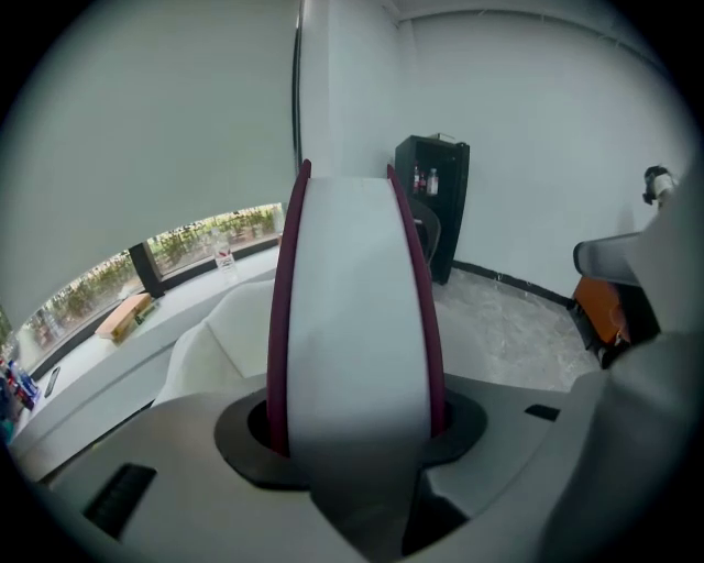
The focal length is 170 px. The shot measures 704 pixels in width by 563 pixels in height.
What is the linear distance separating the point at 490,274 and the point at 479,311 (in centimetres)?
64.4

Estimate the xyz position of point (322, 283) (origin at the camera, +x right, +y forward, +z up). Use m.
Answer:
(-0.015, 0.084, -0.001)

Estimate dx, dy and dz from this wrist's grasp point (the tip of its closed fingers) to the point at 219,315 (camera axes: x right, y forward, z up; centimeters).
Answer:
(-42.8, 33.1, -5.1)

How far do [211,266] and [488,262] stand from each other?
2057 mm

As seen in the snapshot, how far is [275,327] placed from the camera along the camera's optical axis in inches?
2.89

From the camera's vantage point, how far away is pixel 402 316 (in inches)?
3.04

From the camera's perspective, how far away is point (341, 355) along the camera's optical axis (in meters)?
0.071

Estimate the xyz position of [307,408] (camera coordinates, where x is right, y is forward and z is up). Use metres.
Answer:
(-0.020, 0.062, -0.057)

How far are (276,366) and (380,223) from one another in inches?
3.70

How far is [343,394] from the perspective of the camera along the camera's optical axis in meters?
0.065

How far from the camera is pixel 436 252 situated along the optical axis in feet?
3.971

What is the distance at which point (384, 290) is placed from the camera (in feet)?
0.269

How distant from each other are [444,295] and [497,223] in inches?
32.37

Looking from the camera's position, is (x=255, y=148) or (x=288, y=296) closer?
(x=288, y=296)

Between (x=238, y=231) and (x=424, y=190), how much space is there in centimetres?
121.8

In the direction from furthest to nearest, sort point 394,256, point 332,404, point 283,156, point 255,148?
point 283,156 > point 255,148 > point 394,256 > point 332,404

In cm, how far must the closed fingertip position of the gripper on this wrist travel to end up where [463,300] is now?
121.3

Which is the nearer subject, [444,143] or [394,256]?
[394,256]

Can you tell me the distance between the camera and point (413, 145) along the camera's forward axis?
81.7cm

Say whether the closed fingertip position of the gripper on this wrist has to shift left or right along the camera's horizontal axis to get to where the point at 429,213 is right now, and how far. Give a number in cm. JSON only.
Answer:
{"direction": "right", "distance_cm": 39.3}

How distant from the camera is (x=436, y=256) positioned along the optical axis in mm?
1221

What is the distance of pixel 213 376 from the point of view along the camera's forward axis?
36.7cm

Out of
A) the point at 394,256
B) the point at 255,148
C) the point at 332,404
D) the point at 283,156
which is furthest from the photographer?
the point at 283,156

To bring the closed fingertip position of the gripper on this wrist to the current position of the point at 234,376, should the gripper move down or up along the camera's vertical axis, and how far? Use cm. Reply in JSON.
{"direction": "down", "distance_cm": 24.4}

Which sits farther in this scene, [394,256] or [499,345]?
[499,345]

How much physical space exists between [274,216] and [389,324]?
1111 millimetres

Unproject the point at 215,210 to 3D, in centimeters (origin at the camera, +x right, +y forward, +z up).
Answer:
(-61.5, 58.7, 32.3)
